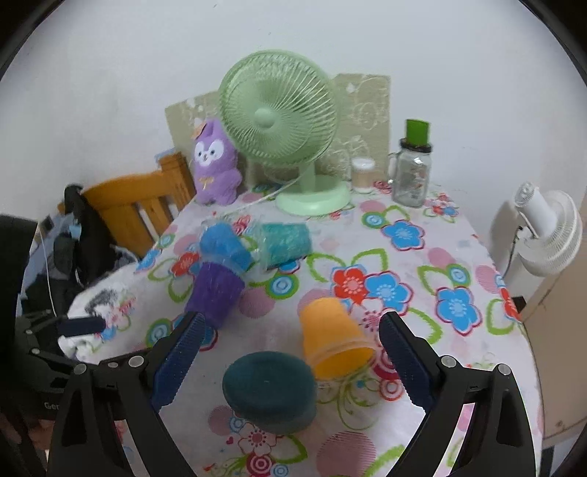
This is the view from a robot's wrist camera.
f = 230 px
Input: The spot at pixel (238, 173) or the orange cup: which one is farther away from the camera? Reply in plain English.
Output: The spot at pixel (238, 173) is farther.
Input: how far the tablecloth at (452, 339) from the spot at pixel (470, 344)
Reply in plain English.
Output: Roughly 1.1 inches.
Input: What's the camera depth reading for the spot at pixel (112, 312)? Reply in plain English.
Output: About 12.6 inches.
